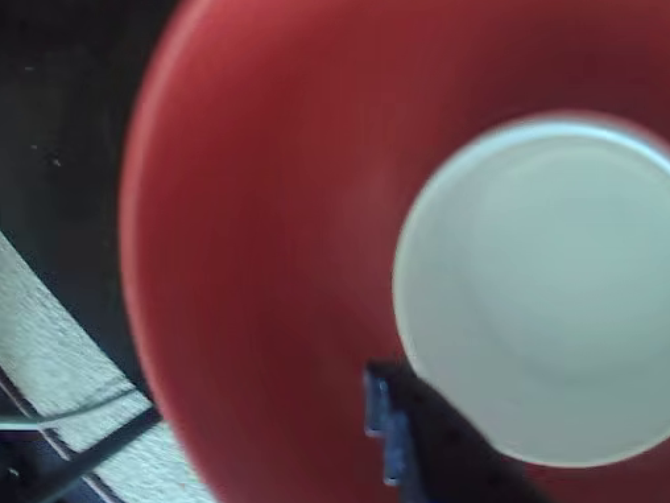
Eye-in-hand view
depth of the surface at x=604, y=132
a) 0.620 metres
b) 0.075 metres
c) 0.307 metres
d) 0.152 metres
d
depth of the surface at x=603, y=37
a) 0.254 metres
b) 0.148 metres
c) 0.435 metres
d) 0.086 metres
b
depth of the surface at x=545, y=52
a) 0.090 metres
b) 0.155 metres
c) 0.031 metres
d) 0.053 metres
b
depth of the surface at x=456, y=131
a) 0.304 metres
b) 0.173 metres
b
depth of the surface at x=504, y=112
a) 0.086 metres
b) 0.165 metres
b
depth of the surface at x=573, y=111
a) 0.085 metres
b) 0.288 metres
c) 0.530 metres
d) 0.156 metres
d
